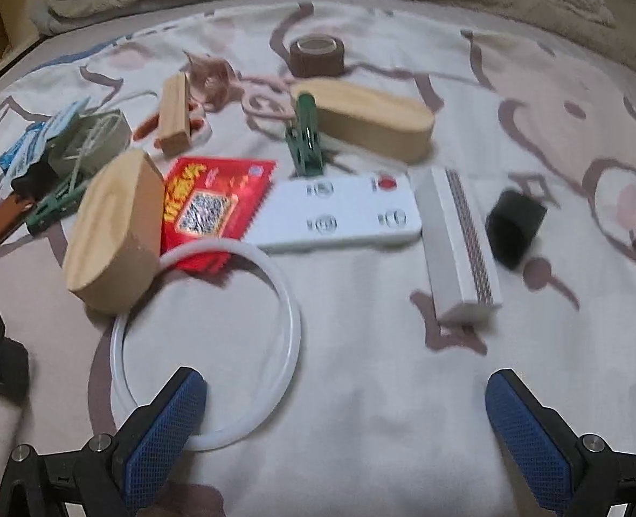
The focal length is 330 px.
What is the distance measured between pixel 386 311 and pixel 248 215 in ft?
0.227

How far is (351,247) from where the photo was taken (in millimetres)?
135

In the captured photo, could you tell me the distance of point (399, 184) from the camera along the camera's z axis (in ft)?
0.483

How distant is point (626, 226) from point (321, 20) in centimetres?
29.0

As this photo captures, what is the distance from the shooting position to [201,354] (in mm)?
111

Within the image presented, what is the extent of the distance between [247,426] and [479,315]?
0.088 m

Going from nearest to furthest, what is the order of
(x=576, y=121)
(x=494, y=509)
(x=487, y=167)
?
(x=494, y=509), (x=487, y=167), (x=576, y=121)

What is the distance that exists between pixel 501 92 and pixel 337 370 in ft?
0.798

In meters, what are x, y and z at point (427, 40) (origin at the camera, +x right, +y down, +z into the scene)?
(0.091, -0.197, 0.238)

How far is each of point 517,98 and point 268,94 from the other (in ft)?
0.627

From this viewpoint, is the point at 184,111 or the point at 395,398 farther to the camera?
the point at 184,111

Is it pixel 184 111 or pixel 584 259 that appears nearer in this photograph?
pixel 584 259

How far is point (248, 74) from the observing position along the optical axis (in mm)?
215

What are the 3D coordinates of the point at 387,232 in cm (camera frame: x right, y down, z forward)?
(2.8, -1.1, 13.2)

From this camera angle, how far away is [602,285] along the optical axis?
122 millimetres

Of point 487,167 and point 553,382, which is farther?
point 487,167

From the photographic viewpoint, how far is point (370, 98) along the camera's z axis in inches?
6.61

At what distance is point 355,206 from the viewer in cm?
14.1

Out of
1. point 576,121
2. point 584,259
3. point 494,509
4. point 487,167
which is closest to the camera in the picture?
point 494,509

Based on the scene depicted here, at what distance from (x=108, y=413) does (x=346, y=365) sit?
0.092 m

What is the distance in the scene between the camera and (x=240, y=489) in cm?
8.4

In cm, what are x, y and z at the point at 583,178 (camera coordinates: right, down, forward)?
(17.0, -5.6, 16.1)

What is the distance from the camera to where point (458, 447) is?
0.089m
